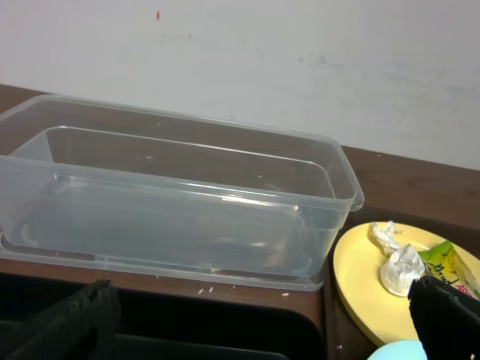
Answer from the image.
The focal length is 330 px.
**Would turning the camera left swing it toward or away from the yellow plate @ (x=378, y=309)?
(a) away from
(b) toward**
(a)

**To push the yellow plate @ (x=378, y=309) out of the shot without it ever being centred, should the camera turn right or left?
(a) left
(b) right**
(a)

